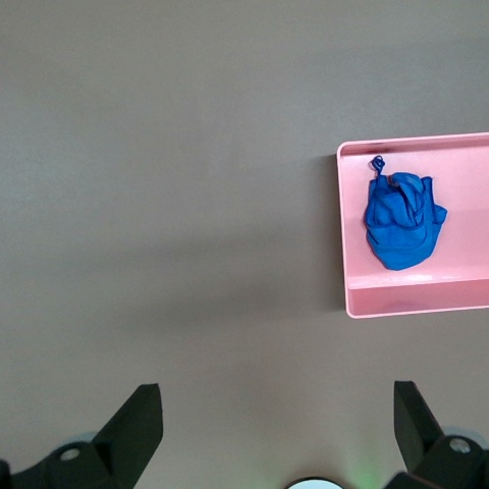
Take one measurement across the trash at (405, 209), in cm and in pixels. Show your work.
Real span ≈ 15.2 cm
Edges: (399, 270), (410, 173)
Span in the image = √((410 - 399)² + (270 - 173)²) = 98 px
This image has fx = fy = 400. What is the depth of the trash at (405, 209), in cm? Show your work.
Depth = focal length · real span / span in the image = 400 · 15.2 / 98 = 62.0 cm
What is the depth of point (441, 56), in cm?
58.0
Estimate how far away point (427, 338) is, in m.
0.67
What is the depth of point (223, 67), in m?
0.58
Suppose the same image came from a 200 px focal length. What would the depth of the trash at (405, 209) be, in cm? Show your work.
Depth = focal length · real span / span in the image = 200 · 15.2 / 98 = 31.0 cm
